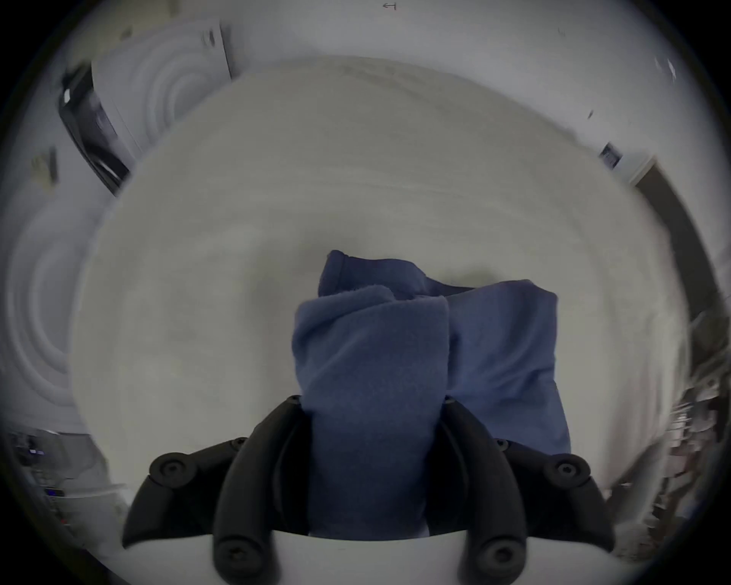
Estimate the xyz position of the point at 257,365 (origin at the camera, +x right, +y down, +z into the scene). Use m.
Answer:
(-0.079, 0.053, 0.140)

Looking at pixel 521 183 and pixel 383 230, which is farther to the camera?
pixel 521 183

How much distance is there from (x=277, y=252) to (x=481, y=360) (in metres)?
0.18

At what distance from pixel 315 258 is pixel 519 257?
7.46 inches

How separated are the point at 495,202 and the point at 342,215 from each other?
167 mm

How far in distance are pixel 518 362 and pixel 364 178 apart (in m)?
0.22

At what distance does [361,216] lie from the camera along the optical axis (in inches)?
7.19

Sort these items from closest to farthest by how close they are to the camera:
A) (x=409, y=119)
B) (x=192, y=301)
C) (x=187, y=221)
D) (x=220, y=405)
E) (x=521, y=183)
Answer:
(x=220, y=405), (x=192, y=301), (x=187, y=221), (x=521, y=183), (x=409, y=119)

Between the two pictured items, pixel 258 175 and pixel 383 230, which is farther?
pixel 258 175

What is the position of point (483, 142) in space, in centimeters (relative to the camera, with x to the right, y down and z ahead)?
(17.6, -22.6, 24.3)

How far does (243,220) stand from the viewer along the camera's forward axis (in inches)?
7.09

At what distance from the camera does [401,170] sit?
0.674ft

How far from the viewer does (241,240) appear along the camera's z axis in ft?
0.57

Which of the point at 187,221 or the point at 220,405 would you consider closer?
the point at 220,405

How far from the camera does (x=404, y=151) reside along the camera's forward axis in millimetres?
219

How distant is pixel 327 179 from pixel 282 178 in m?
0.05

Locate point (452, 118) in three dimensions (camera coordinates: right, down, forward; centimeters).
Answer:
(14.4, -29.1, 26.5)

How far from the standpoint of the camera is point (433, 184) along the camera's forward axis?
0.659 ft

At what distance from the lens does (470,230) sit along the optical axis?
18.3cm

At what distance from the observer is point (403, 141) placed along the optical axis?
0.744 ft

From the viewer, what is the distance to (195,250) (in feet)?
0.56

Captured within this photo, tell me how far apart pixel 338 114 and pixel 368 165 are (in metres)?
0.15

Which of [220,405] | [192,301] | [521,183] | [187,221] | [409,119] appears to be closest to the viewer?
[220,405]
